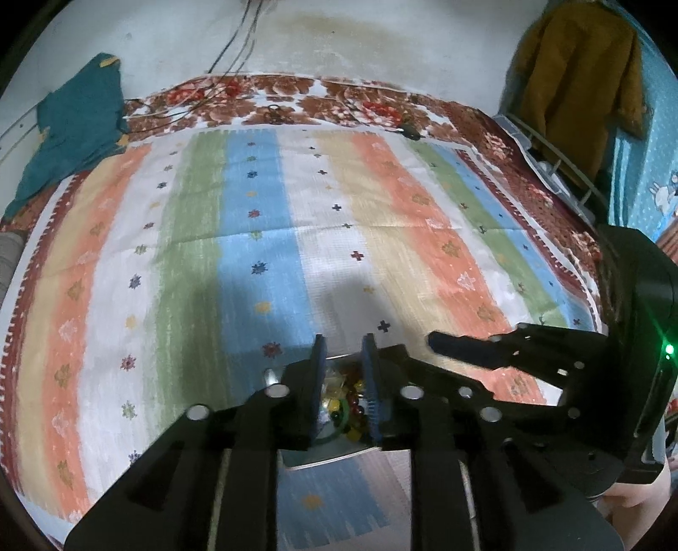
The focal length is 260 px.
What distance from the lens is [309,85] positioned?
27.96 inches

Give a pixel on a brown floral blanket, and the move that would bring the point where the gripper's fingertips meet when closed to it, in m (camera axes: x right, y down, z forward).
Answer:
[297,100], offset (-0.150, -0.614, 0.556)

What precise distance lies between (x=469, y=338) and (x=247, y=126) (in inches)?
27.70

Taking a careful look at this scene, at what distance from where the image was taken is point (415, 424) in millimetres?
62

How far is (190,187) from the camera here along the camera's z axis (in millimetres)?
404

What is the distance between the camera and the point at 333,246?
386mm

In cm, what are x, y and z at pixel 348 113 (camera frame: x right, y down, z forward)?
(1.6, -53.0, 71.1)

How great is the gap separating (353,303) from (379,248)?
0.365 ft

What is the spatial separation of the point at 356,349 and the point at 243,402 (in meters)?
0.14

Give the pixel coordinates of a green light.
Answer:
[668, 349]

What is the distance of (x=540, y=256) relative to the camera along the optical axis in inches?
20.77

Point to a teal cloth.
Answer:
(81, 119)

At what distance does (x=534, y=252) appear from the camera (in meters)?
0.53

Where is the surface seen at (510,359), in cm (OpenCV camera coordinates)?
(10.3, 4.9, 13.2)

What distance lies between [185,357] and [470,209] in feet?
2.07

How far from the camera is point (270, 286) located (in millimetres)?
330

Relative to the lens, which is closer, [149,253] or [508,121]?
[149,253]

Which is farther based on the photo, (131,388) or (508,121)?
(508,121)

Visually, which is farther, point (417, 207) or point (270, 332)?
point (417, 207)

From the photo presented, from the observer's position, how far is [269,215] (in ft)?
1.32
